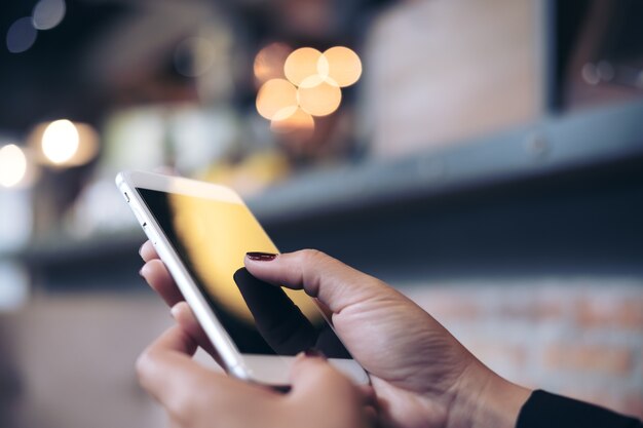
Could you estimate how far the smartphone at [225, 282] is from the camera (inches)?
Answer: 19.3 in
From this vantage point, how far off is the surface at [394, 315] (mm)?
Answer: 515 mm
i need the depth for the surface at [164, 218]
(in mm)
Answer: 495 mm
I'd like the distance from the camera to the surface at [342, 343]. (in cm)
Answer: 52.5 cm
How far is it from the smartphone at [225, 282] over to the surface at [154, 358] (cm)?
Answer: 6.5 cm
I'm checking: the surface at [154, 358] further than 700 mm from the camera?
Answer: no
